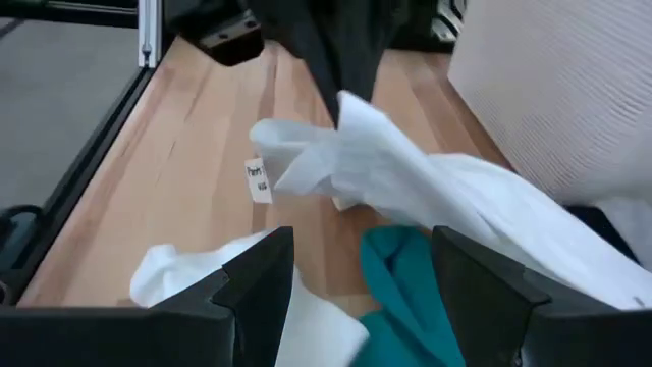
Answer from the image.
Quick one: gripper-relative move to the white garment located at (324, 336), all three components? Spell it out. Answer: fourteen millimetres to the left; eighty-five millimetres down; forty-three millimetres forward
